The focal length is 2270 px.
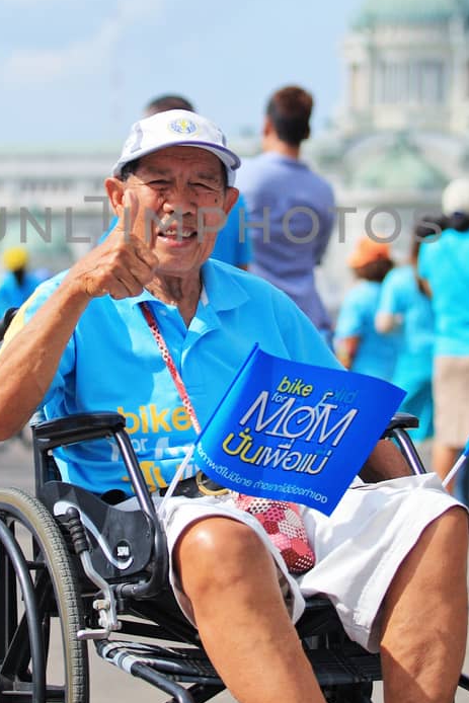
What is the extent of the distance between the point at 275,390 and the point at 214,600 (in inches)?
15.9

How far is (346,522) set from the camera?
12.8ft

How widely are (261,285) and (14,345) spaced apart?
0.58m

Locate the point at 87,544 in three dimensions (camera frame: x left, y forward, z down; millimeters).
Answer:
(256, 3986, 336)

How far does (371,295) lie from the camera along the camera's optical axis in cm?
1161

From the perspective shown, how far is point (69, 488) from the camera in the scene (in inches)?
161

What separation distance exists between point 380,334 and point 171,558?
25.5ft

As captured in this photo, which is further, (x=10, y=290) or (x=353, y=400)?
(x=10, y=290)

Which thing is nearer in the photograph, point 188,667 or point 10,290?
point 188,667

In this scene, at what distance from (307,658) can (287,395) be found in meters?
0.46

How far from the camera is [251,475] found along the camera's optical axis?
153 inches

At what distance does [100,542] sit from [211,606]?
0.36 m

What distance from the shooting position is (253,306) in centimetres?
434

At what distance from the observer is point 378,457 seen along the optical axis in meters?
4.23

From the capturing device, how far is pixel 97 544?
157 inches

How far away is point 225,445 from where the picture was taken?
3.87m

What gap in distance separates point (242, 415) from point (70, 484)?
418 millimetres

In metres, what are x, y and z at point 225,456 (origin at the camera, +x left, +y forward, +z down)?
(0.02, 3.88, 0.18)

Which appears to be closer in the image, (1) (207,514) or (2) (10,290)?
(1) (207,514)

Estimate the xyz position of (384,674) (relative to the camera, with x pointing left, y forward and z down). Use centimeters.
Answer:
(-25, 379, 53)

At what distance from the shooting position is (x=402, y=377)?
11.4 metres
